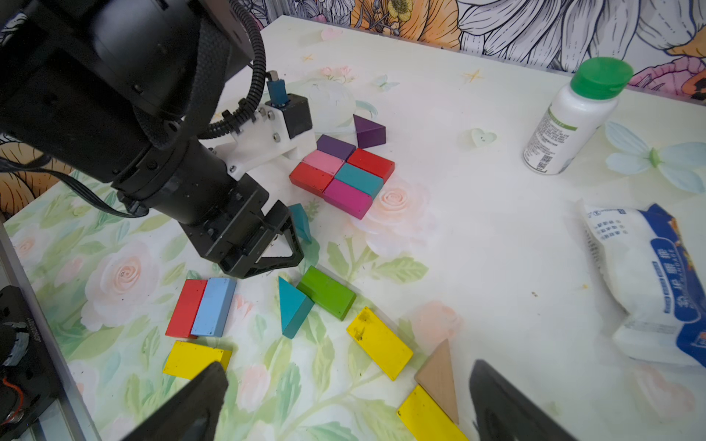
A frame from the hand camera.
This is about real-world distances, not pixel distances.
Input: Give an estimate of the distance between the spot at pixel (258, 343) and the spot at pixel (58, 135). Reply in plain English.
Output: The segment joining the spot at pixel (258, 343) and the spot at pixel (58, 135) has a length of 21 cm.
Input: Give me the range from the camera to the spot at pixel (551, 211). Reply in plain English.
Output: The estimated depth of the spot at pixel (551, 211) from the camera is 28 cm.
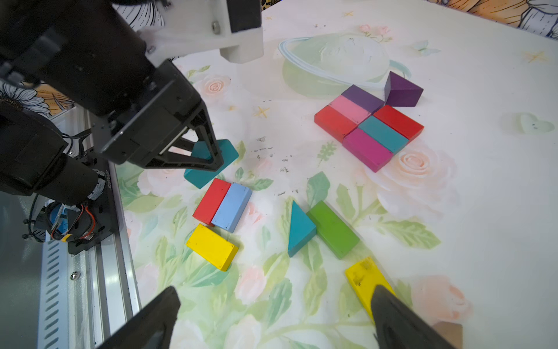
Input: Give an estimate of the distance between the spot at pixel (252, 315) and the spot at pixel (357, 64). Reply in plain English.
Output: The segment joining the spot at pixel (252, 315) and the spot at pixel (357, 64) has a length of 40 cm.
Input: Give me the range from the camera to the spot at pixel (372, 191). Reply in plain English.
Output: The estimated depth of the spot at pixel (372, 191) from the camera is 25 cm.
